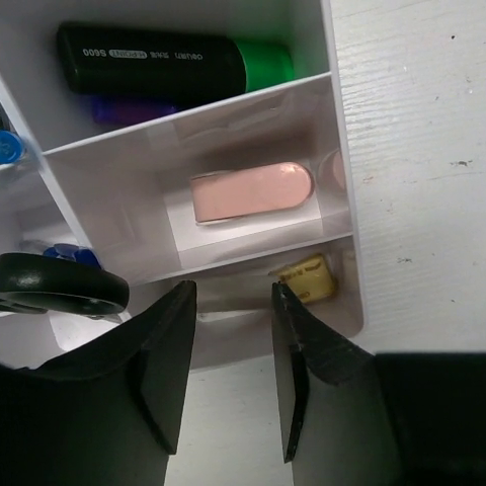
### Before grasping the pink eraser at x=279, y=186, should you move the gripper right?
yes

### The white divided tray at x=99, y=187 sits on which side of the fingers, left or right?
left

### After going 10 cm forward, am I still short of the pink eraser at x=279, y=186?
no

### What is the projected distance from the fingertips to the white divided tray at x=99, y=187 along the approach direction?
around 3.6 cm

